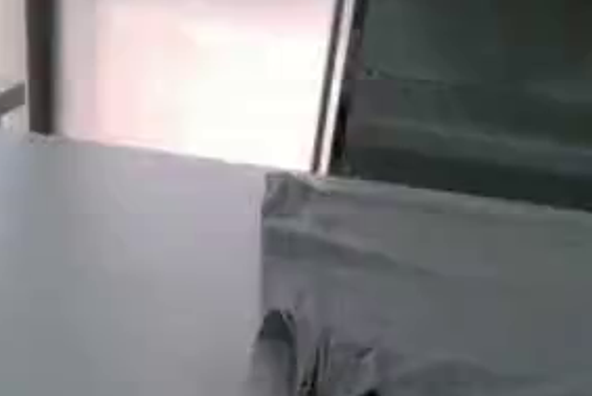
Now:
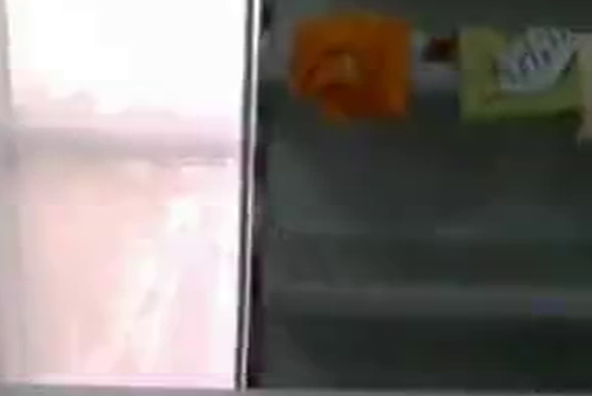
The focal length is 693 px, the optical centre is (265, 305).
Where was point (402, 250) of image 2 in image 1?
[499, 102]
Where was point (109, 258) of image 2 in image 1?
[186, 87]
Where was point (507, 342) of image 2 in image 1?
out of view
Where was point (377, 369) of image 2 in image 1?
hidden
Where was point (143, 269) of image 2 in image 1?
[219, 102]
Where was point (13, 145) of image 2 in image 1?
out of view
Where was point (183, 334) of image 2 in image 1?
hidden
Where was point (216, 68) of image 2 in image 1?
out of view
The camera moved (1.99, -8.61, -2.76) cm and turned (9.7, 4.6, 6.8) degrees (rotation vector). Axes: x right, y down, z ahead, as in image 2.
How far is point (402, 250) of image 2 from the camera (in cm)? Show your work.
Same point in image 1: (499, 102)
Lens distortion: small
Without the rotation = (499, 102) rotated by (-9.7, -4.6, -6.8) degrees = (414, 206)
Disparity in y = 206 - 250 = -44 px
Pixels from centre = 206 - 305 = -99 px
Depth = (focal length · move down - pixels from centre · move ahead) / disparity = (693 · (-8.61) - (-99) · (-2.76)) / (-44) = (-5966.73 - 273.24) / (-44) = -6239.97 / (-44) = 141.8 cm
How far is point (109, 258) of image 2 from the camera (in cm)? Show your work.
Same point in image 1: (186, 87)
Lens distortion: small
Without the rotation = (186, 87) rotated by (-9.7, -4.6, -6.8) degrees = (115, 222)
Disparity in y = 222 - 258 = -36 px
Pixels from centre = 222 - 305 = -83 px
Depth = (focal length · move down - pixels from centre · move ahead) / disparity = (693 · (-8.61) - (-83) · (-2.76)) / (-36) = (-5966.73 - 229.08) / (-36) = -6195.81 / (-36) = 172.1 cm
